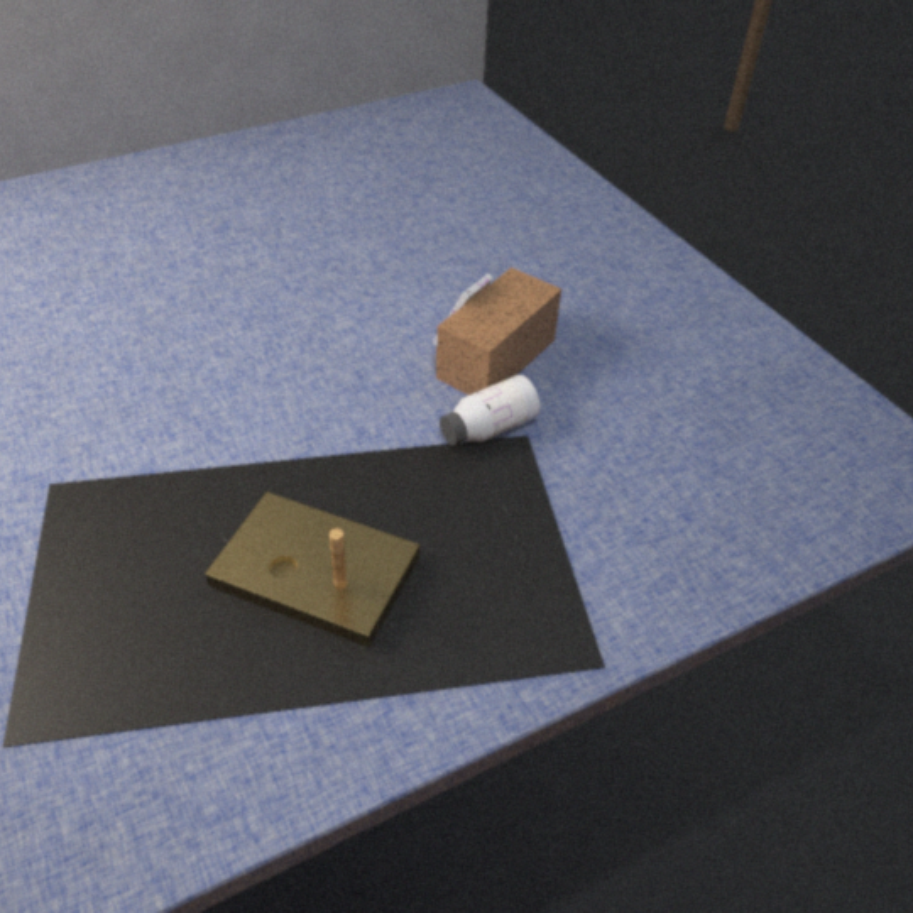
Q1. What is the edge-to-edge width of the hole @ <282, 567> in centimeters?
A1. 2.5 centimeters

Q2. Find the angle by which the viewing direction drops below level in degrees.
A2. 45°

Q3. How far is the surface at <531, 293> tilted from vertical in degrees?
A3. 90°

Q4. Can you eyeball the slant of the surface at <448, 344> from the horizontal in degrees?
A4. 89°

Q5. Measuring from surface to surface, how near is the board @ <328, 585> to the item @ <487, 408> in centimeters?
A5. 12.8 centimeters

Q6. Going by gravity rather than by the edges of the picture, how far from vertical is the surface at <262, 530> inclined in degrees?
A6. 90°

